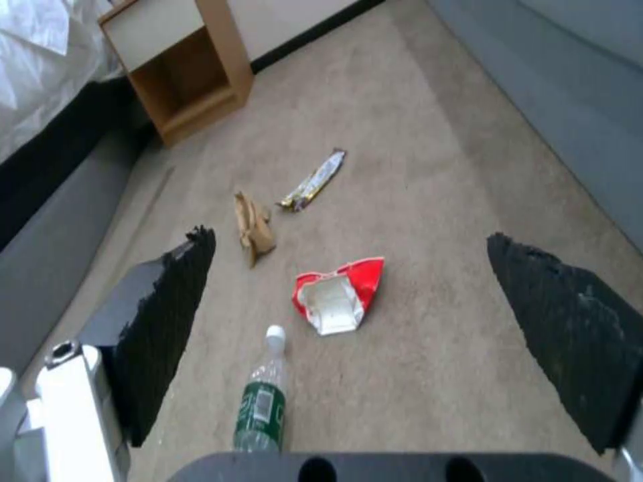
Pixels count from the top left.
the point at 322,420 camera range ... 446 millimetres
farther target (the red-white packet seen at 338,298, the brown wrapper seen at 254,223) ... The brown wrapper
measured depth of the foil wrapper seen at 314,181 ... 791 millimetres
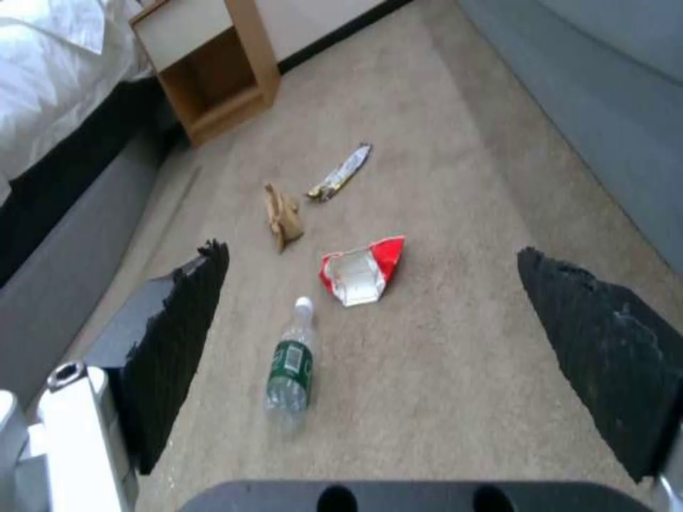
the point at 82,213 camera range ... 1050 millimetres
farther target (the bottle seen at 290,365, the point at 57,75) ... The point at 57,75
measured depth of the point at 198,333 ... 92 millimetres
